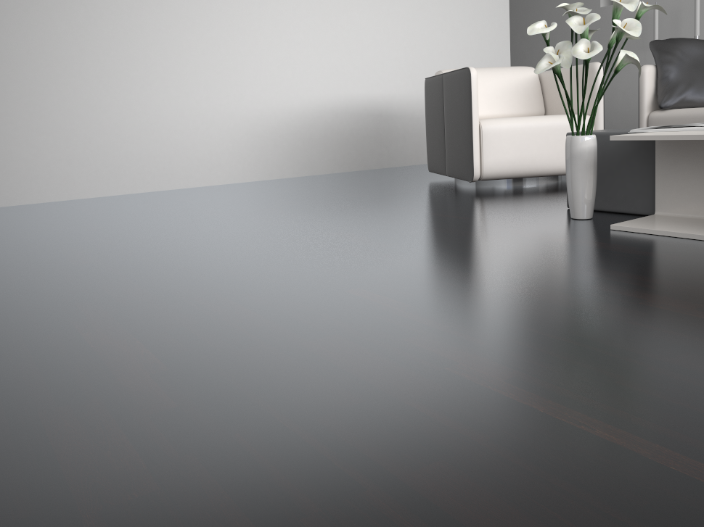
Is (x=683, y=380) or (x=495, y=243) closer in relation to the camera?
(x=683, y=380)

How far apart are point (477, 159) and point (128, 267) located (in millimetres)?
2005

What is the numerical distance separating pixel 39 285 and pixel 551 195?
228cm

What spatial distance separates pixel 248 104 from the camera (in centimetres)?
455

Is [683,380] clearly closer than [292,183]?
Yes

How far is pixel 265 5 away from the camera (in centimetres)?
449

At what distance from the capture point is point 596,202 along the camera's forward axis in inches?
99.5

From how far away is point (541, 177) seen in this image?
3559mm

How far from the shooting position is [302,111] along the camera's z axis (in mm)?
4800

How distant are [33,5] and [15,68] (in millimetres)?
398

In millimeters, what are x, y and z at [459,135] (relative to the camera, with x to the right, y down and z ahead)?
(594, -703, 3468)

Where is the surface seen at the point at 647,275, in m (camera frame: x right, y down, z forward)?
(0.71, 0.03, 1.55)

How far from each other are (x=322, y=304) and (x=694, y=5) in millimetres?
5616

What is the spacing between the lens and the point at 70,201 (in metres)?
3.94

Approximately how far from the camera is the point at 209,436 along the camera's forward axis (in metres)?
0.88

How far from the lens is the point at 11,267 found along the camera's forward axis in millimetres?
2021

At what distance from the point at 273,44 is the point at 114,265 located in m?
3.07

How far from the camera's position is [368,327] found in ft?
4.20

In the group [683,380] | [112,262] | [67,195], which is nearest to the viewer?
[683,380]

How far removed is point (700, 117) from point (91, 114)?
3660mm

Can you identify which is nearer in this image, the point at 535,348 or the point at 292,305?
the point at 535,348

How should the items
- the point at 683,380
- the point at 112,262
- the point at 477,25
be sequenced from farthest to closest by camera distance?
the point at 477,25
the point at 112,262
the point at 683,380

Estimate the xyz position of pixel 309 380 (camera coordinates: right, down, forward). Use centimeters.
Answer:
(-7, 18, 104)
